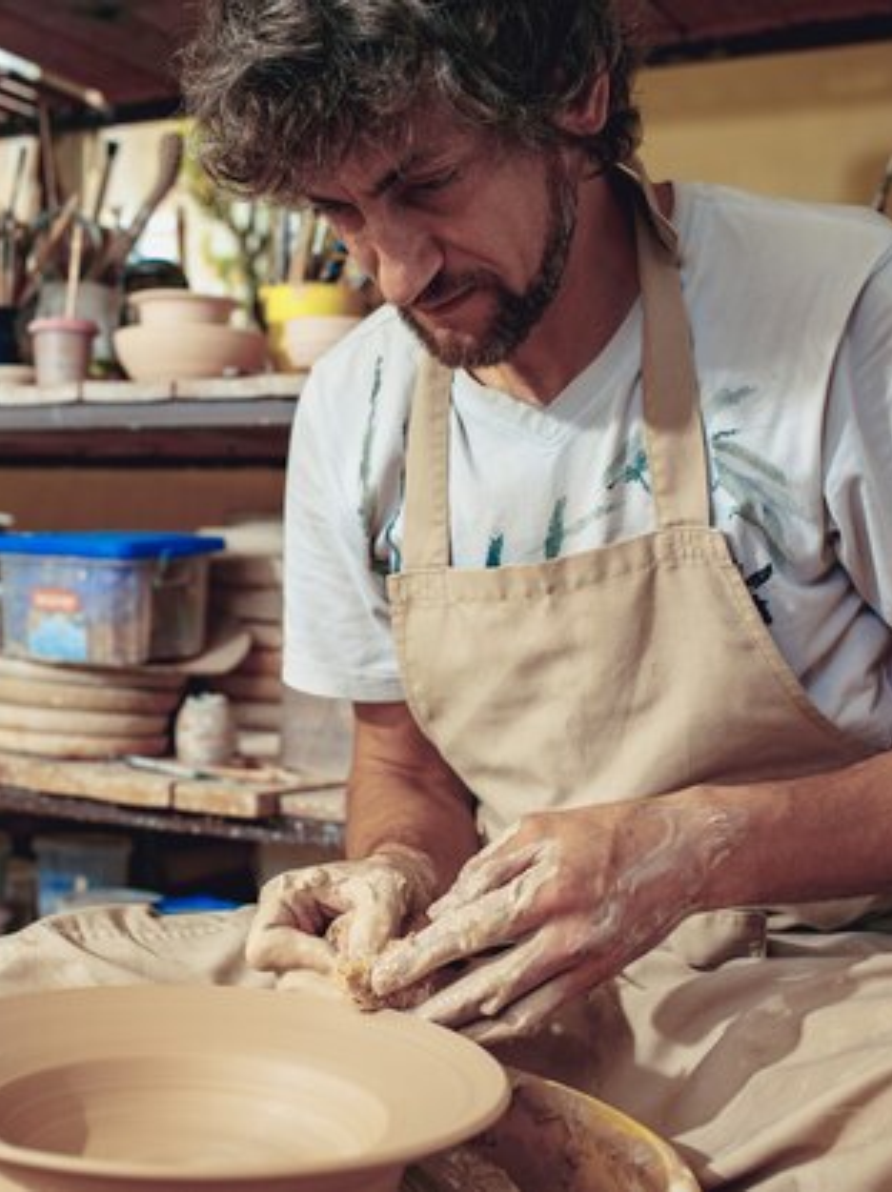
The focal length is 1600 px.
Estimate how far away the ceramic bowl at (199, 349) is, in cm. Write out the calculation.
Endpoints: (116, 352), (266, 352)
True size ~ 26.3 cm
Size in the image = 266 - 116 = 150 px
Distance from the camera = focal length * true size / size in the image = 1600 * 26.3 / 150 = 280.5 cm
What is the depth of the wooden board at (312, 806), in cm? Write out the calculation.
Endpoints: (279, 803), (345, 804)
True size ~ 10.9 cm
Size in the image = sqrt((345 - 279)**2 + (804 - 803)**2) = 66 px
Distance from the camera = focal length * true size / size in the image = 1600 * 10.9 / 66 = 264.2 cm
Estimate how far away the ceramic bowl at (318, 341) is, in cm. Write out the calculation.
Endpoints: (283, 323), (358, 323)
True size ~ 12.7 cm
Size in the image = 358 - 283 = 75 px
Distance from the camera = focal length * true size / size in the image = 1600 * 12.7 / 75 = 270.9 cm
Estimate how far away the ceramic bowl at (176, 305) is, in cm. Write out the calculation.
Endpoints: (129, 307), (238, 307)
True size ~ 19.1 cm
Size in the image = 238 - 129 = 109 px
Distance from the camera = focal length * true size / size in the image = 1600 * 19.1 / 109 = 280.4 cm
